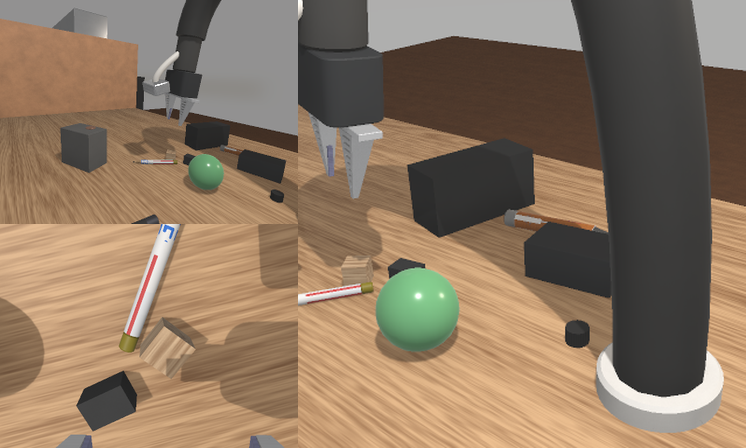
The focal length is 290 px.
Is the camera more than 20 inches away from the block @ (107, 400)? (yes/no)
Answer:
No.
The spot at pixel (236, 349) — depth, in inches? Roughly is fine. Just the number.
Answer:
7
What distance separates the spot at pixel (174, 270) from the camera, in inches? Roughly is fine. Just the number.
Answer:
7
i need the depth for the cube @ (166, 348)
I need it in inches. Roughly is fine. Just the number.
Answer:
6
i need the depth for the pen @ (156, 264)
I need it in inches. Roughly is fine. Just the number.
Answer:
6
